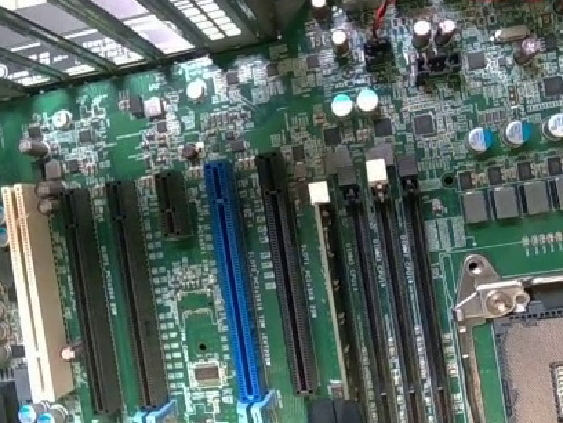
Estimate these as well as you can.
What's the distance from my viewpoint to the spot at pixel (358, 69)? Report lengths in millimeters. No need to be exact. Use a full sentence.
The estimated depth of the spot at pixel (358, 69) from the camera is 204 mm.
From the camera, how far is the spot at pixel (109, 119)? Report lengths in millimeters. No need to be exact. Use a full sentence.
The spot at pixel (109, 119) has a depth from the camera of 224 mm.
How far away from the viewer does the spot at pixel (384, 361) sit? Report lengths in millimeters. No need to be exact. Use a full sentence.
Relative to the camera, the spot at pixel (384, 361) sits at a depth of 201 mm.
how far away is the spot at pixel (508, 223) from the camera in this shot
Report lengths in millimeters. No need to be exact. Use a full sentence.
From where the picture was taken, the spot at pixel (508, 223) is about 194 mm away.
Please report the distance between the lens and the spot at pixel (297, 210). Report lengths in millimeters. No need to be exact. Use a full sentence.
The spot at pixel (297, 210) is at a depth of 208 mm.
Calculate the distance from the spot at pixel (559, 122) to the spot at pixel (508, 223). Report lengths in millimeters. No need to be exact. Use a full sentence.
The vector from the spot at pixel (559, 122) to the spot at pixel (508, 223) has a length of 39 mm.
From this vantage point, how far off is the spot at pixel (559, 122)? Report lengths in millimeters. No need to be exact. Use a full sentence.
The spot at pixel (559, 122) lies at roughly 182 mm from the camera.
